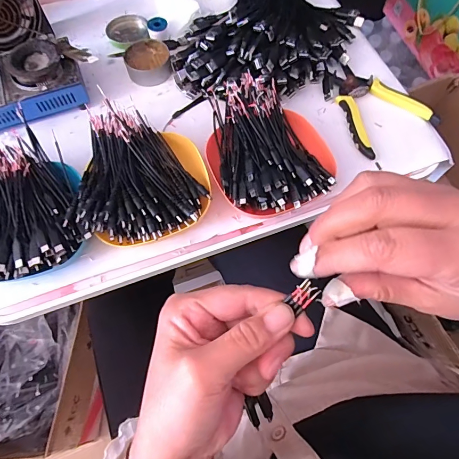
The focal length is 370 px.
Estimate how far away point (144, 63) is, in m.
0.52
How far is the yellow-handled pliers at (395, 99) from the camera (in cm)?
49.0
